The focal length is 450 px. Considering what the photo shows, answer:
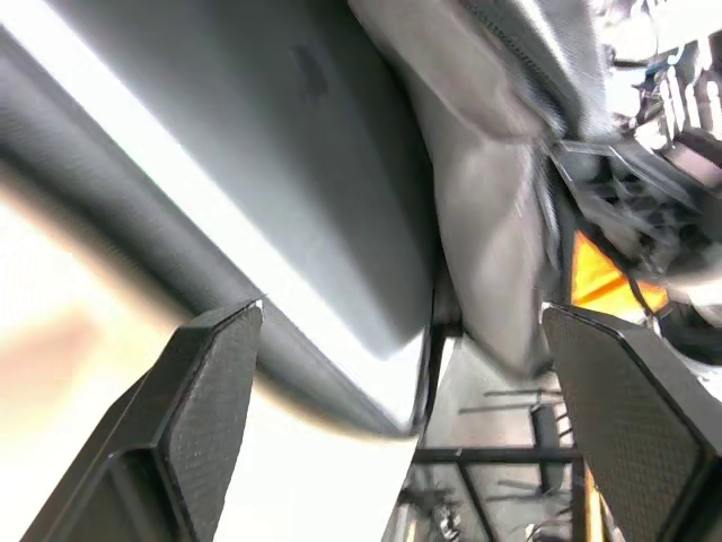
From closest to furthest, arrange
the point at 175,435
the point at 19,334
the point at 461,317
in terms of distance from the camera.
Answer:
1. the point at 175,435
2. the point at 19,334
3. the point at 461,317

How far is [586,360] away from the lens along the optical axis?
8.5cm

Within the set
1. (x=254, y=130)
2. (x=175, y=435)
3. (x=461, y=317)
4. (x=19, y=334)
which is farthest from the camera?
(x=461, y=317)

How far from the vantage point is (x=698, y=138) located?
0.584ft

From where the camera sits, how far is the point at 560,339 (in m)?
0.10

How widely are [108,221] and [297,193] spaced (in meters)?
0.10

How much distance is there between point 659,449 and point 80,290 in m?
0.14

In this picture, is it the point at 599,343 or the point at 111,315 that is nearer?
the point at 599,343

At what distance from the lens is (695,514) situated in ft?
0.19

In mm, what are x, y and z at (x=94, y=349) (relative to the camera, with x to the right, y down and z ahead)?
(-75, 22, 124)

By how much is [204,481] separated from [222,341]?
23 mm

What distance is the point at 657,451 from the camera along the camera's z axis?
64 millimetres

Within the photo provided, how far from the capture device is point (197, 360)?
71 millimetres

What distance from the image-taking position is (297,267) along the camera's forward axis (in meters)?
0.21

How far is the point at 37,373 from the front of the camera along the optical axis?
11.1 cm

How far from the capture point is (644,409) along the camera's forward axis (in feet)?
0.22

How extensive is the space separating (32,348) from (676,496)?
0.14 m

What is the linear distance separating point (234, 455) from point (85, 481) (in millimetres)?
32

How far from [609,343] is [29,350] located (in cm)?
13.2

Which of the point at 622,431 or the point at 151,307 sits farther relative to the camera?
the point at 151,307

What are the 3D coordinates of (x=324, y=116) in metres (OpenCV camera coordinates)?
(-0.021, -0.087, 0.252)

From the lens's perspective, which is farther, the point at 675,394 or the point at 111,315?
the point at 111,315

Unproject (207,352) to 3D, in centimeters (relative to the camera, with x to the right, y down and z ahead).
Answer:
(-2.5, 1.4, 7.3)
